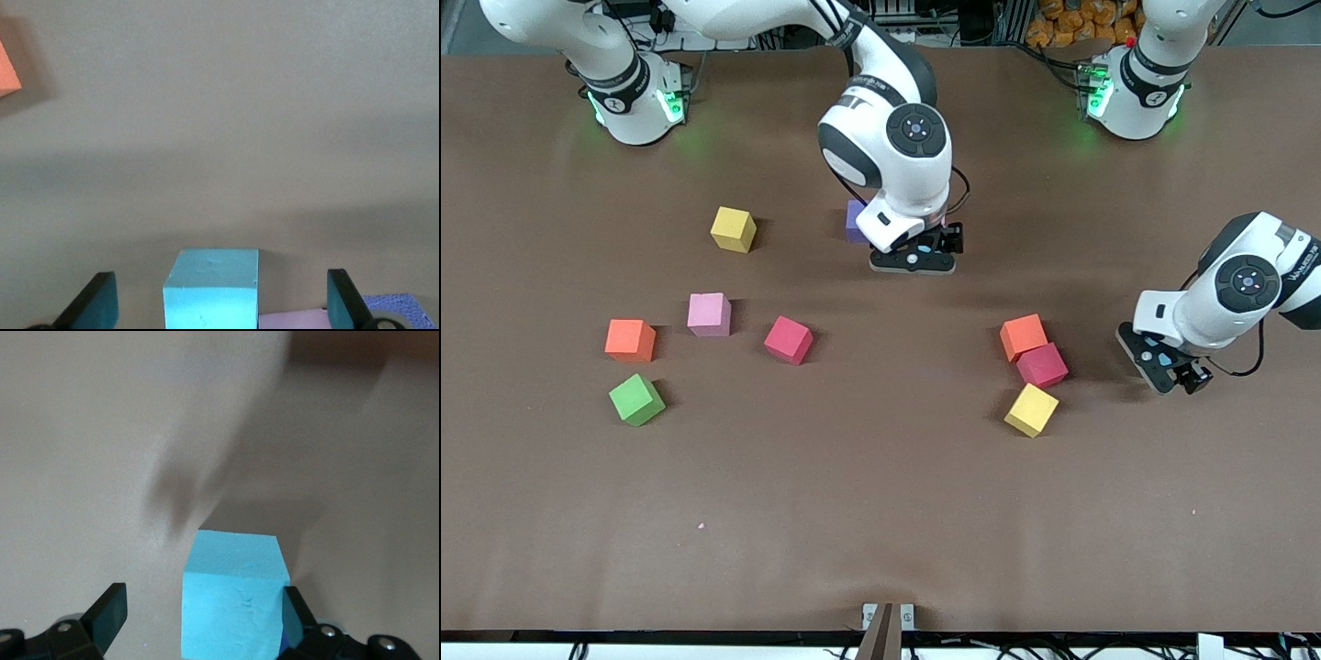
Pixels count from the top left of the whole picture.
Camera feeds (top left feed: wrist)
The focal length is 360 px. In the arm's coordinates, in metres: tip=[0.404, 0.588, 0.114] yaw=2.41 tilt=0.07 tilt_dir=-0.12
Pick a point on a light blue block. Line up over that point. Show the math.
Light blue block: pixel (210, 302)
Going straight down, the gripper lands at: (240, 197)
Gap right in the image ≈ -0.016 m
Gap up in the image ≈ -0.052 m
Image right, in the arm's axes = (cos(yaw), sin(yaw)) = (cos(2.41), sin(2.41)) = (-0.744, 0.668)
Image up, in the arm's axes = (-sin(yaw), cos(yaw)) = (-0.668, -0.744)
Move = gap right × image right + gap up × image up = -0.016 × (-0.744, 0.668) + (-0.052) × (-0.668, -0.744) = (0.047, 0.028) m
New position = tip + move = (0.404, 0.588) + (0.047, 0.028) = (0.451, 0.616) m
Length of the move = √(0.047² + 0.028²) = 0.055 m
Already lined up (within 0.02 m)? 0.055 ≥ 0.02, so no
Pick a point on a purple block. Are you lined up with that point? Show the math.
Purple block: pixel (399, 308)
Going straight down, the gripper lands at: (240, 197)
Gap right in the image ≈ 0.124 m
Gap up in the image ≈ -0.085 m
Image right, in the arm's axes = (cos(yaw), sin(yaw)) = (cos(2.41), sin(2.41)) = (-0.744, 0.668)
Image up, in the arm's axes = (-sin(yaw), cos(yaw)) = (-0.668, -0.744)
Move = gap right × image right + gap up × image up = 0.124 × (-0.744, 0.668) + (-0.085) × (-0.668, -0.744) = (-0.035, 0.146) m
New position = tip + move = (0.404, 0.588) + (-0.035, 0.146) = (0.369, 0.734) m
Length of the move = √((-0.035)² + 0.146²) = 0.150 m
Lined up (within 0.02 m)? 0.150 ≥ 0.02, so no
